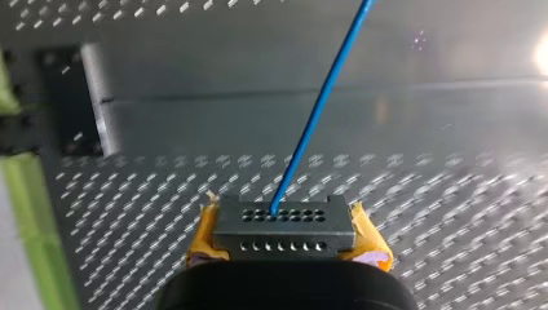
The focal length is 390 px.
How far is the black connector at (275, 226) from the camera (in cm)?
11.6
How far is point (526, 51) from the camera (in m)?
0.250
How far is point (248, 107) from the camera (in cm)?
30.9
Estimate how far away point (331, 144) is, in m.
0.301
